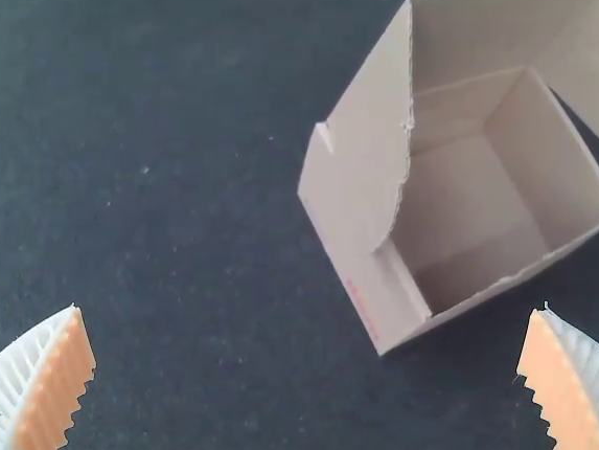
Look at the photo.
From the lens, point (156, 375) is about thirty-four centimetres away.
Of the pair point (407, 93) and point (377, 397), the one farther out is point (377, 397).
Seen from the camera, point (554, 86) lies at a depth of thirty-seven centimetres.
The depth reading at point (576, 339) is eleven centimetres.
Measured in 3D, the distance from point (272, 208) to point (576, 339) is thirty-one centimetres.
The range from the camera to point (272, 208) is forty centimetres.
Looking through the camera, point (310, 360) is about thirty-six centimetres away.
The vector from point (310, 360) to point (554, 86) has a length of twenty-six centimetres.
